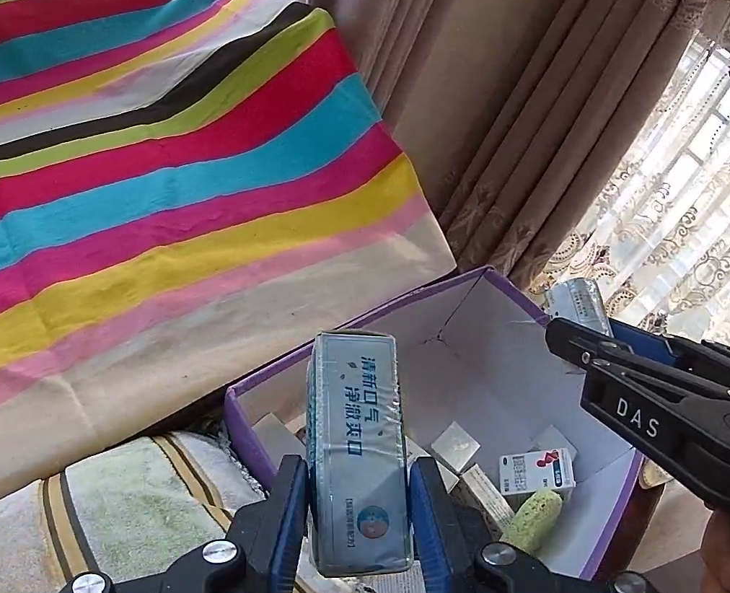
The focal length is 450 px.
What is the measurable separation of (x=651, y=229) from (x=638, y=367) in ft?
3.17

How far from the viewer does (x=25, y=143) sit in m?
0.35

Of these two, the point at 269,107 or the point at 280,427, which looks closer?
the point at 280,427

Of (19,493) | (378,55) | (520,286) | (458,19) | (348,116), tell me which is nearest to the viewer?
(19,493)

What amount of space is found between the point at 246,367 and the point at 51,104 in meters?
0.45

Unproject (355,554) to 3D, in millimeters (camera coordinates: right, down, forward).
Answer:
(-2, 64, 99)

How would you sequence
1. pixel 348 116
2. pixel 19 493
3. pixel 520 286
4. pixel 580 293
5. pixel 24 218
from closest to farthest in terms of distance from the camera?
pixel 19 493, pixel 580 293, pixel 24 218, pixel 348 116, pixel 520 286

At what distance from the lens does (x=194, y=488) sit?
170 mm

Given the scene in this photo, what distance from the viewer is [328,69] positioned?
0.44 meters

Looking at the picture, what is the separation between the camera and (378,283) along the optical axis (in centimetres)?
36.1

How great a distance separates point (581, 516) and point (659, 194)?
2.763ft

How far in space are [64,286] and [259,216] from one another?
0.17 m

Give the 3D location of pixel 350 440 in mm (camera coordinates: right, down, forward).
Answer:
(-4, 38, 113)

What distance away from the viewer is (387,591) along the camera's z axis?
9.95 inches

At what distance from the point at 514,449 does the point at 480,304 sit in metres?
0.16

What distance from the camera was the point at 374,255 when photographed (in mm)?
386

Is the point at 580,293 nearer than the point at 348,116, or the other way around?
the point at 580,293

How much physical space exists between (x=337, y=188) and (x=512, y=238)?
672 millimetres

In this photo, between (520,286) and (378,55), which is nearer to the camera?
(378,55)

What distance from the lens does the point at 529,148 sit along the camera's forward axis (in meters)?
0.90

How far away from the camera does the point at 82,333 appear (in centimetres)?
23.3

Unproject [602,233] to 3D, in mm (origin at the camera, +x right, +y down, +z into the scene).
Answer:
(592, -173, 997)

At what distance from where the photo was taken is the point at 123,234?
0.993 feet
